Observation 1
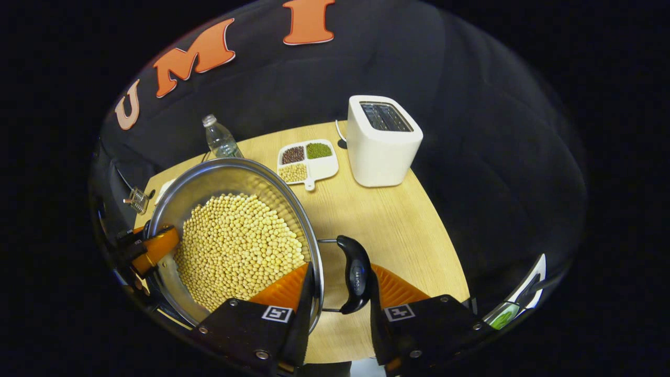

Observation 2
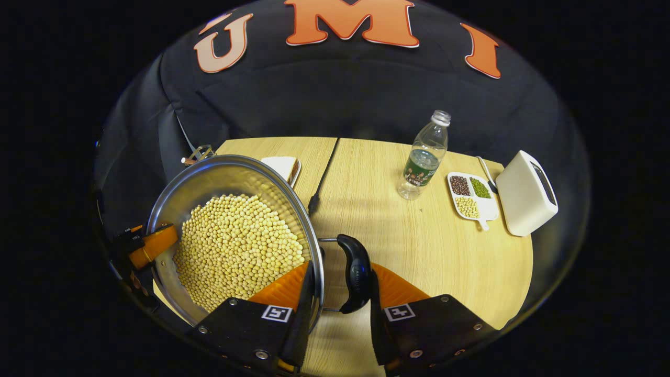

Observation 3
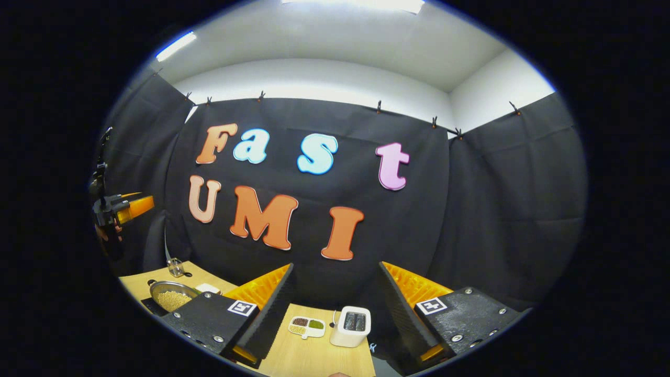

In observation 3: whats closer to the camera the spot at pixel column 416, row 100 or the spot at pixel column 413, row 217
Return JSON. {"value": "spot at pixel column 413, row 217"}
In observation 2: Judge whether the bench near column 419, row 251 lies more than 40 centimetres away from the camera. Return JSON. {"value": false}
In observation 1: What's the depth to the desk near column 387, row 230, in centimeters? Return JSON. {"value_cm": 33.9}
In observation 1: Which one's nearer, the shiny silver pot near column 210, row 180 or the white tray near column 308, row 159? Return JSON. {"value": "shiny silver pot"}
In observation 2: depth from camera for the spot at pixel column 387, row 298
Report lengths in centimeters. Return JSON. {"value_cm": 8.7}
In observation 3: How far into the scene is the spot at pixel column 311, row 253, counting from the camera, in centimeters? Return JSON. {"value_cm": 66.0}
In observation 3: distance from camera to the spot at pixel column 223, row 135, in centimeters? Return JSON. {"value_cm": 69.0}
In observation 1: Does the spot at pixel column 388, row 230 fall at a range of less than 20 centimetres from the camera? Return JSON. {"value": false}
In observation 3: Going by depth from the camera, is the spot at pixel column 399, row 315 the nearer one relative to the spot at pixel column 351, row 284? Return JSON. {"value": true}
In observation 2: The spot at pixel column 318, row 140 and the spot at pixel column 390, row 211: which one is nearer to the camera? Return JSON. {"value": "spot at pixel column 390, row 211"}
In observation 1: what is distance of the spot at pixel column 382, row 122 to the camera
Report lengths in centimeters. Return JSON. {"value_cm": 30.0}
